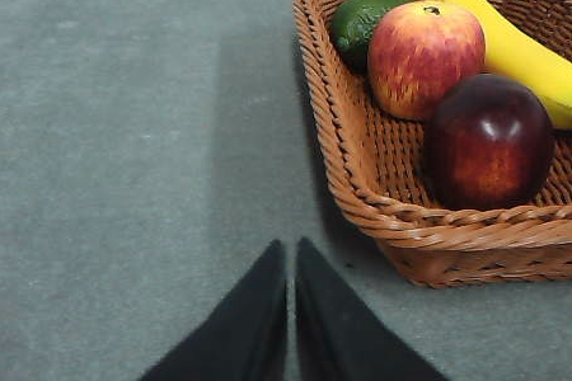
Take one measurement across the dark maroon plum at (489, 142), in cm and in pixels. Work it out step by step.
True size ~ 6.1 cm
Opposite edges: (423, 142), (553, 142)
Size in the image = 553 - 423 = 130 px
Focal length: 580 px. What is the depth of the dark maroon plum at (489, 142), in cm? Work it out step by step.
Distance from the camera = focal length * true size / size in the image = 580 * 6.1 / 130 = 27.2 cm
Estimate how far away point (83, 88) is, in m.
0.416
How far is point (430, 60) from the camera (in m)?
0.325
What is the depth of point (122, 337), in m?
0.242
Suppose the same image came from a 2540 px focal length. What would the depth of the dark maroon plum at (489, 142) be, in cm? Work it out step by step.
Distance from the camera = focal length * true size / size in the image = 2540 * 6.1 / 130 = 119.2 cm
